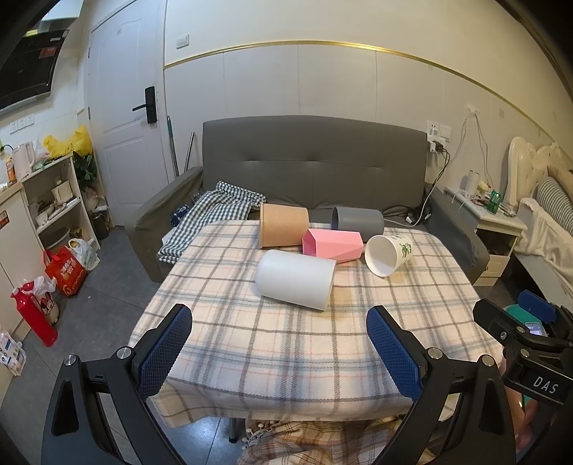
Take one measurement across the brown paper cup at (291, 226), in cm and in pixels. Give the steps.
True span ≈ 8.7 cm
Endpoints: (260, 225), (308, 227)
Apparent span = √((308 - 260)² + (227 - 225)²) = 48 px
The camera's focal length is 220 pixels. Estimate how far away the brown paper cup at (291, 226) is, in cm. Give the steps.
Distance from the camera = focal length × true span / apparent span = 220 × 8.7 / 48 = 39.9 cm
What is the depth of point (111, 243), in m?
1.436
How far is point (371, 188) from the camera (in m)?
0.978
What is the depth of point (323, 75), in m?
0.834
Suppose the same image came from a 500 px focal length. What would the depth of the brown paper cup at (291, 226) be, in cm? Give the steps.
Distance from the camera = focal length × true span / apparent span = 500 × 8.7 / 48 = 90.6 cm
